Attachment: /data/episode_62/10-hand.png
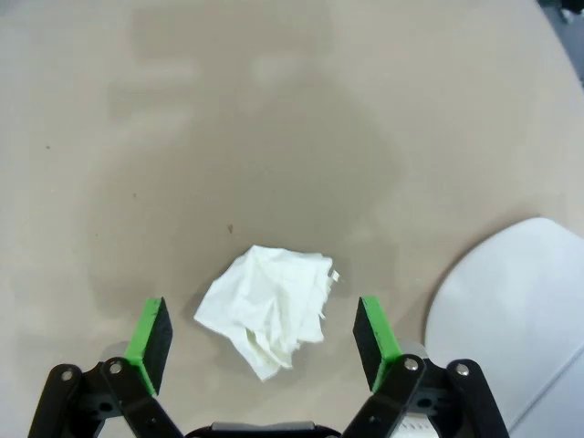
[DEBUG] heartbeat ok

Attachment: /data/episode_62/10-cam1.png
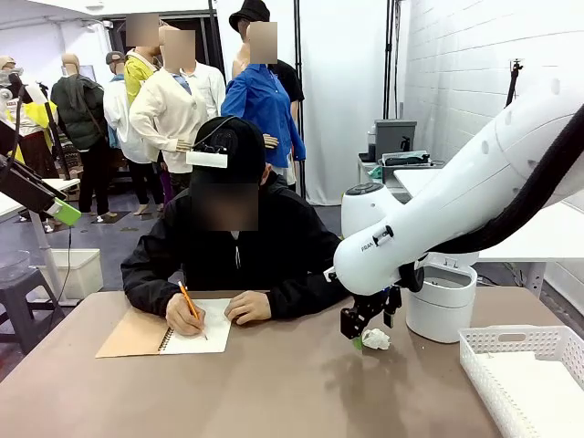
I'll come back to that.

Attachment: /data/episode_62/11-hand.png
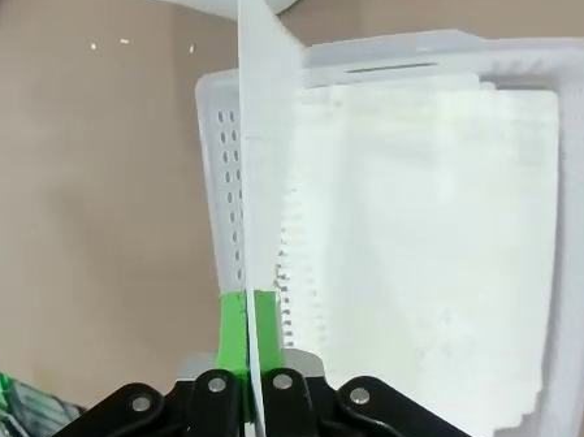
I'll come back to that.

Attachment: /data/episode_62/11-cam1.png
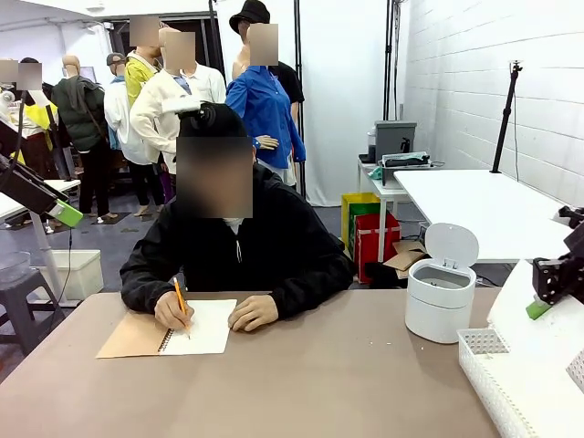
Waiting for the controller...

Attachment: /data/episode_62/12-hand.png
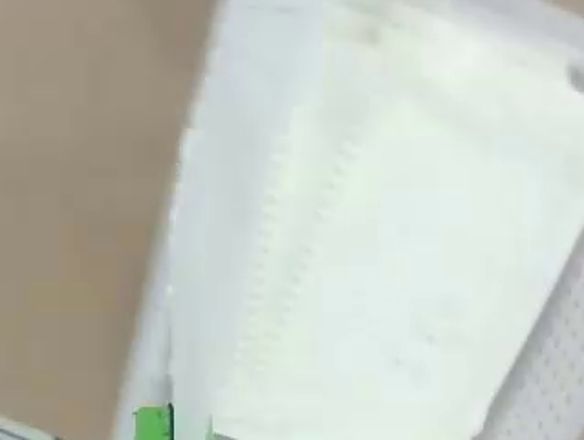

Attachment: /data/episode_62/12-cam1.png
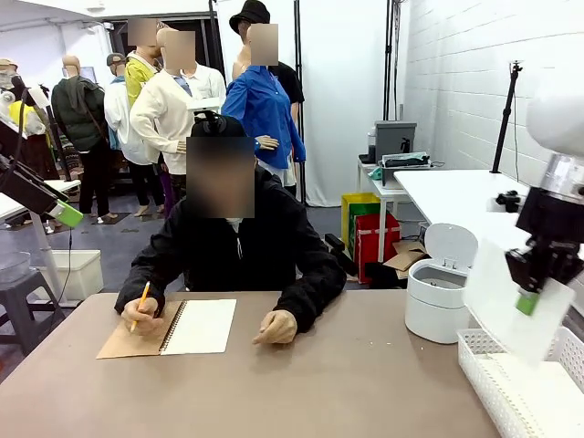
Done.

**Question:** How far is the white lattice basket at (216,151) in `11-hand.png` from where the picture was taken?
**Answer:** 11.7 inches

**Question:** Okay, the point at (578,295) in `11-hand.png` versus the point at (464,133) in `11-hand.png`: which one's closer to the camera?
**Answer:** The point at (578,295) in `11-hand.png`

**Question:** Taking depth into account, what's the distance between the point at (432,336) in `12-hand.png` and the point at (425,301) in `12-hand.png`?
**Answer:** 0.8 inches

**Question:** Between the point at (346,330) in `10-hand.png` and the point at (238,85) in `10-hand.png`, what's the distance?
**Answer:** 5.5 inches

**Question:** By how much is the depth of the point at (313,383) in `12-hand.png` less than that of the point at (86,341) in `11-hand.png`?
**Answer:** 3.0 inches

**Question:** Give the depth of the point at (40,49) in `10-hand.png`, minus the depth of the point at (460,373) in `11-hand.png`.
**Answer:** -8.6 inches

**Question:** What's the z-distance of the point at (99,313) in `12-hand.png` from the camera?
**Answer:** 14.6 inches

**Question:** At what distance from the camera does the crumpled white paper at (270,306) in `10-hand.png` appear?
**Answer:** 5.3 inches

